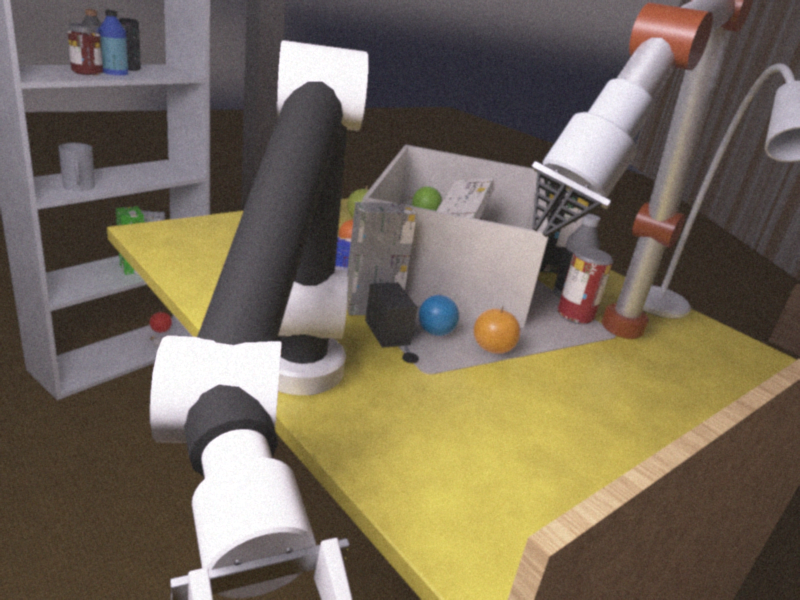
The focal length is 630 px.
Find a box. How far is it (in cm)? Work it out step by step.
Position in the image: (378, 249)
Endpoints: (349, 256), (408, 262)
Size in pixels = √((408 − 349)² + (262 − 256)²) = 59 px
Actual size ≈ 9.5 cm
Depth = focal length × actual size ÷ size in pixels = 630 × 9.5 ÷ 59 = 101.4 cm
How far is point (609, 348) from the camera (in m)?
1.049
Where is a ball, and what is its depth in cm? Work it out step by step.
Position in the image: (438, 315)
Endpoints: (424, 301), (453, 329)
Size in pixels = √((453 − 424)² + (329 − 301)²) = 40 px
Actual size ≈ 6.1 cm
Depth = focal length × actual size ÷ size in pixels = 630 × 6.1 ÷ 40 = 96.1 cm
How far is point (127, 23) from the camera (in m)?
1.739
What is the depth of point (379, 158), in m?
4.835
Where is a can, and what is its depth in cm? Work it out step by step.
Position in the image: (584, 285)
Endpoints: (572, 322), (596, 249)
Size in pixels = √((596 − 572)² + (322 − 249)²) = 77 px
Actual size ≈ 13.2 cm
Depth = focal length × actual size ÷ size in pixels = 630 × 13.2 ÷ 77 = 108.0 cm
